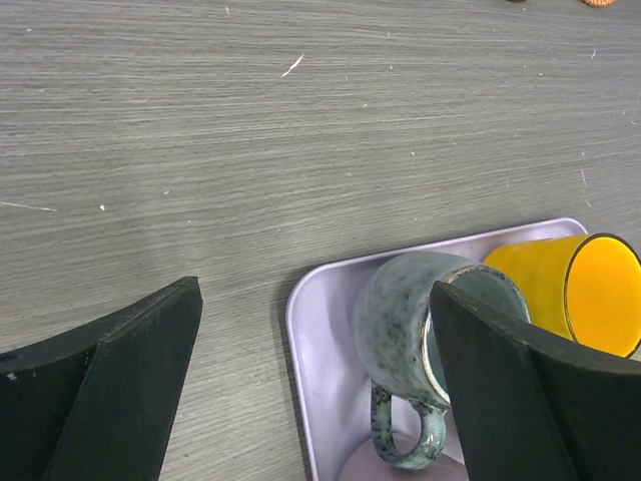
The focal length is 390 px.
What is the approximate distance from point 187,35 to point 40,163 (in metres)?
0.120

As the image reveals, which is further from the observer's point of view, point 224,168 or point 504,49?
point 504,49

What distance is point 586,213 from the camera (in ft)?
1.277

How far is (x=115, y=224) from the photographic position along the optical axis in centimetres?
23.0

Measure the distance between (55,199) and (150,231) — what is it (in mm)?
53

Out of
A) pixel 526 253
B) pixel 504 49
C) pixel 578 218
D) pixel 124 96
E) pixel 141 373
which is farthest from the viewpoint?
pixel 578 218

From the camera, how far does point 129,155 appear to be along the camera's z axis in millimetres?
235

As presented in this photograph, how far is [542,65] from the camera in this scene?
38.0cm

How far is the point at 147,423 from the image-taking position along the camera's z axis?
103 millimetres

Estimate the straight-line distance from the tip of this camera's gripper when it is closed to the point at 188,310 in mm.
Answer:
46

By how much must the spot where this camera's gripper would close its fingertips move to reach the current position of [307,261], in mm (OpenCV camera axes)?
(-7, -4, 125)

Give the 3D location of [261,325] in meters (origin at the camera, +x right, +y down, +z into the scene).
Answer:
(-0.039, 0.055, 0.259)

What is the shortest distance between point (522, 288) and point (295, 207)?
0.560 feet

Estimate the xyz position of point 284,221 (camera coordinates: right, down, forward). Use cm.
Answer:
(-2.4, -1.4, 27.0)

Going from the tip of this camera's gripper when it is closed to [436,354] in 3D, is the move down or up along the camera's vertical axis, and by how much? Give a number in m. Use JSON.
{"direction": "down", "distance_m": 0.044}

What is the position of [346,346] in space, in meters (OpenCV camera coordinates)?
(0.018, 0.073, 0.277)

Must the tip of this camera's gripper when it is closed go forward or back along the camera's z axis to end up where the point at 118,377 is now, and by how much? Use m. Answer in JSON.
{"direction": "back", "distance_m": 0.062}

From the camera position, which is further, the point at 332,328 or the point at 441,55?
the point at 441,55

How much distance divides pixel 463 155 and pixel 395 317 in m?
0.184

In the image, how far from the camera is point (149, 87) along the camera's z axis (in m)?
0.242

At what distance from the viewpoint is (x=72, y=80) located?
226 millimetres

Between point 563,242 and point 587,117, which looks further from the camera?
point 587,117

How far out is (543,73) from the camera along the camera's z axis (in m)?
0.379

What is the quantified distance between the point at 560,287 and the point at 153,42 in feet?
0.988

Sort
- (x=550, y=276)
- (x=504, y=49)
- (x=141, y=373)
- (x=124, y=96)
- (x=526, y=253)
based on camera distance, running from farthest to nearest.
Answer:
(x=504, y=49)
(x=526, y=253)
(x=550, y=276)
(x=124, y=96)
(x=141, y=373)

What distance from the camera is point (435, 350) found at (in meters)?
0.213

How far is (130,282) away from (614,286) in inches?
13.01
